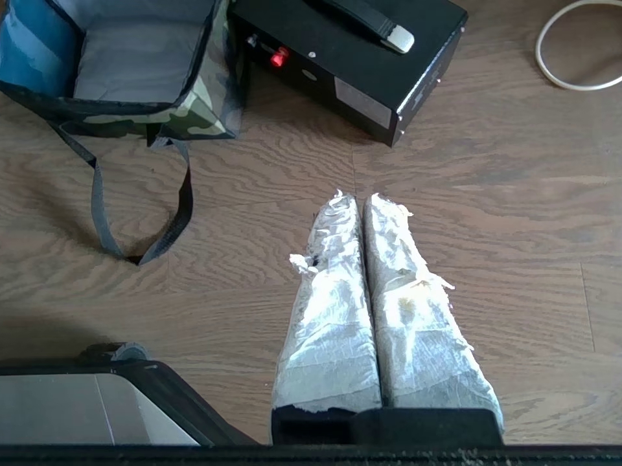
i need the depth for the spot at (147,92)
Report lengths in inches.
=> About 27.3 inches.
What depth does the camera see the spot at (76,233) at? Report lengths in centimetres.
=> About 67.7 centimetres.
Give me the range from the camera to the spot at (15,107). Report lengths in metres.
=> About 0.727 metres.
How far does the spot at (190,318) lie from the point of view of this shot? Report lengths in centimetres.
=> About 63.5 centimetres.
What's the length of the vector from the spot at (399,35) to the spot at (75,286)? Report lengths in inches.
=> About 23.7 inches.
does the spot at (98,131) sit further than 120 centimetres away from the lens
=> No.
